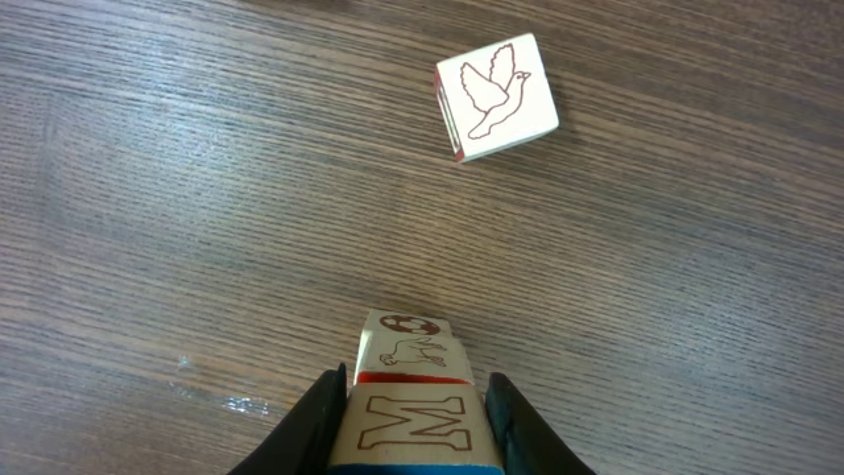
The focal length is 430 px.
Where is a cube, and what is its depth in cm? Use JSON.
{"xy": [491, 81], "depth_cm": 13.0}
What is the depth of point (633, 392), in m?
0.17
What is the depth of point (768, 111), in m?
0.16
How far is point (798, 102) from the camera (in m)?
0.16
